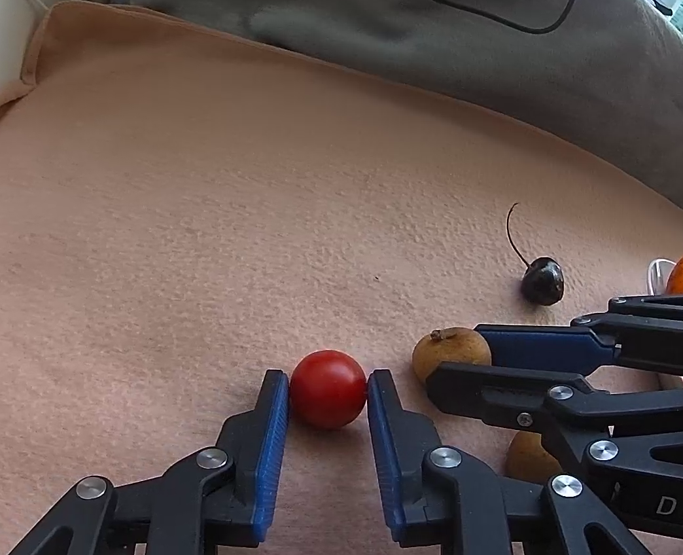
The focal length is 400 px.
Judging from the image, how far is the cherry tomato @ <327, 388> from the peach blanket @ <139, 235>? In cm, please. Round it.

10cm

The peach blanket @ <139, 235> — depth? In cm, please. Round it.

15cm

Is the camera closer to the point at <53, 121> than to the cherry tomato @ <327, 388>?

no

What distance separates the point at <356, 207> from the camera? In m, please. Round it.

0.20m

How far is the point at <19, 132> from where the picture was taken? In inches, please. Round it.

6in

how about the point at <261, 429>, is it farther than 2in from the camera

yes

